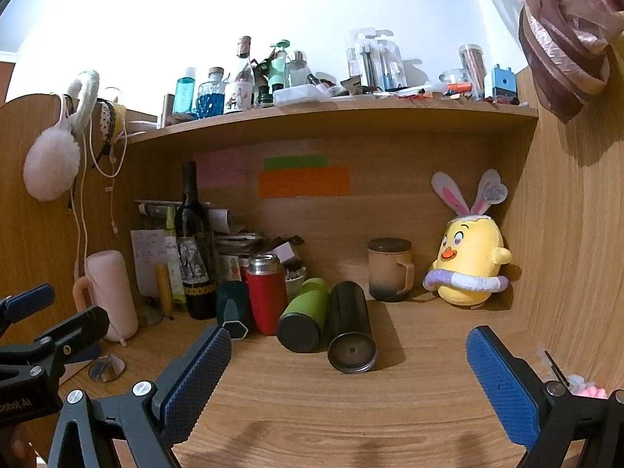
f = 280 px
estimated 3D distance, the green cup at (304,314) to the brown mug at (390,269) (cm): 22
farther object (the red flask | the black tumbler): red flask
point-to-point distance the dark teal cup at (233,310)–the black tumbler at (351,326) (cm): 20
